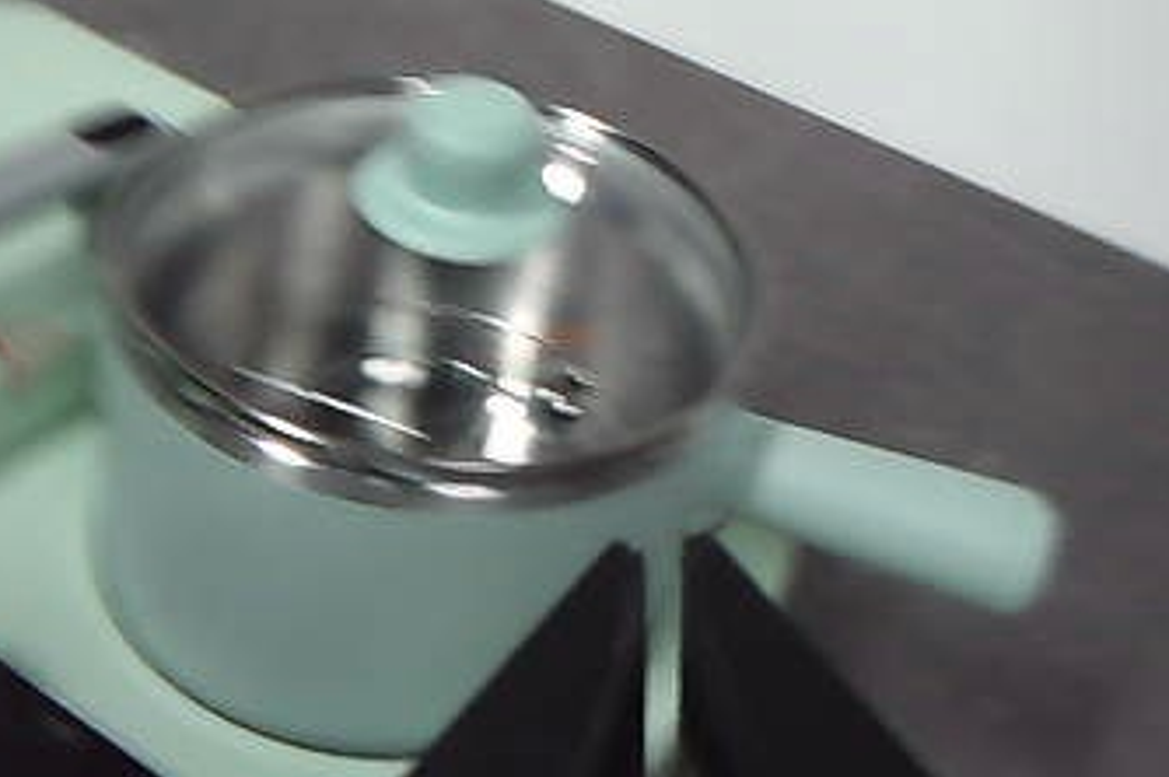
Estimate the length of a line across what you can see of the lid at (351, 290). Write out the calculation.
Real span: about 15.4 cm
Opposite edges: (110, 290), (747, 290)
Span in pixels = 747 - 110 = 637 px
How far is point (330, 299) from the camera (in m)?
0.433
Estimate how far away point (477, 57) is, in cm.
77.9
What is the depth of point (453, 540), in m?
0.333
